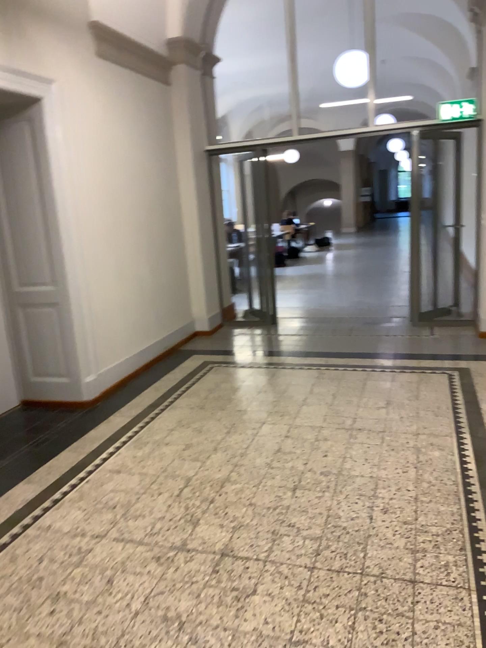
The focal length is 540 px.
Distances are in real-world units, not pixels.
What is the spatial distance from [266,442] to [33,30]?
3.24m

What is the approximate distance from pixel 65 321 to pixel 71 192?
101cm

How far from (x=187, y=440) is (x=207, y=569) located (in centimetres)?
132

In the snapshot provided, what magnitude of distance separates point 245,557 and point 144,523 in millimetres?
579

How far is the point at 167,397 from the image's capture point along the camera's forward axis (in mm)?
4402

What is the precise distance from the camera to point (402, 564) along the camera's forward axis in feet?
7.29

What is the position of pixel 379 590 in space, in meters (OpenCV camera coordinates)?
(0.53, 1.06, 2.09)

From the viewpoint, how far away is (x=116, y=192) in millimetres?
4801

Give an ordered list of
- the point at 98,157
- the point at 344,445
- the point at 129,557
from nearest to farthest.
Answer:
the point at 129,557 < the point at 344,445 < the point at 98,157

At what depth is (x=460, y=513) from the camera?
99.9 inches

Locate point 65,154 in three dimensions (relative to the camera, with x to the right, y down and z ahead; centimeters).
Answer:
(-135, -124, 414)

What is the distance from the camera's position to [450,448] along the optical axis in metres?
3.20

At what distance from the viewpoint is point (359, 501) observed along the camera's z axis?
8.88 feet

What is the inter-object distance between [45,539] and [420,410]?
2.54 meters

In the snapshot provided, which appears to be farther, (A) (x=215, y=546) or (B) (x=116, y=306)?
(B) (x=116, y=306)

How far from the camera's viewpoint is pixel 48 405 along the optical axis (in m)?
4.46

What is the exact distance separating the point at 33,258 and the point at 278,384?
2.22 m

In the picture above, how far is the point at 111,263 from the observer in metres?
4.73

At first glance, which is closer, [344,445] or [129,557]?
[129,557]

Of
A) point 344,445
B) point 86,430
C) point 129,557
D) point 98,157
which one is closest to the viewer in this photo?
point 129,557

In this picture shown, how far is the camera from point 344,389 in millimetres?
4301

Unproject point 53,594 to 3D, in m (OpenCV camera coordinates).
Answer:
(-0.77, 1.13, 2.19)

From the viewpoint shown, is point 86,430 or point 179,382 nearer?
point 86,430
